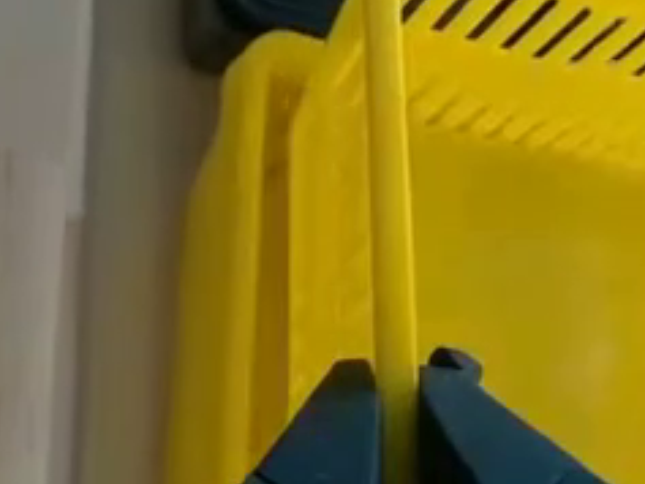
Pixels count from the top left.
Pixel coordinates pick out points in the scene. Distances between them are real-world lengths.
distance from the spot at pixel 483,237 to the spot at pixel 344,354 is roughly 66 millimetres
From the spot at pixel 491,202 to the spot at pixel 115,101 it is 91 millimetres.
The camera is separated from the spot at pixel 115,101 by 210 millimetres.
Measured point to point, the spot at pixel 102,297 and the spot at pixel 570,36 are 114 millimetres apart.
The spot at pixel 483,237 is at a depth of 184 millimetres.
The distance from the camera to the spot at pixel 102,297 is 201 millimetres.
